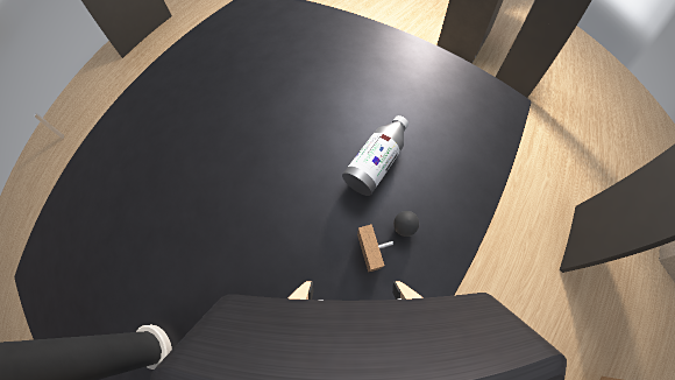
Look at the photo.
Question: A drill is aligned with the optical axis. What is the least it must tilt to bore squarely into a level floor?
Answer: 22 degrees

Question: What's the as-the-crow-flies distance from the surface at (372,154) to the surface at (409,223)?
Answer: 12.6 centimetres

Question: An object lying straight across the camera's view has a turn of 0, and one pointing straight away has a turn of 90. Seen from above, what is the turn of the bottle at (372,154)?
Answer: 55 degrees

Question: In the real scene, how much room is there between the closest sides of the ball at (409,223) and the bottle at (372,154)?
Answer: 5.5 centimetres

